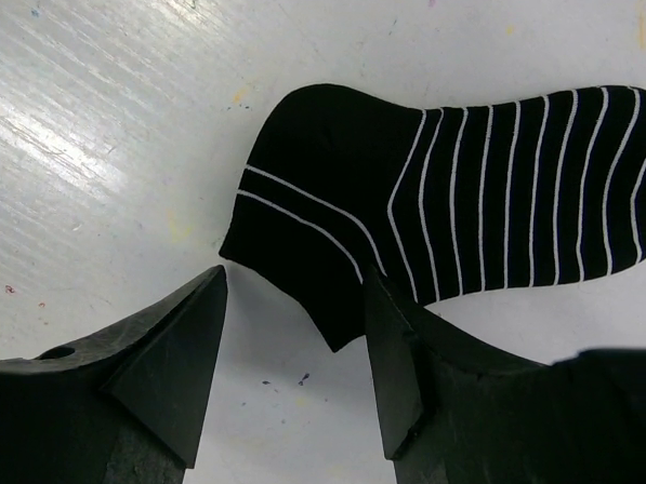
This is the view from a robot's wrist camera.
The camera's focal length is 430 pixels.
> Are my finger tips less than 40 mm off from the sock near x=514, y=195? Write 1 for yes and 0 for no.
0
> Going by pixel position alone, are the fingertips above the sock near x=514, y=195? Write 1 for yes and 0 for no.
0
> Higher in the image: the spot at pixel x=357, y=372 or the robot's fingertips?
the robot's fingertips
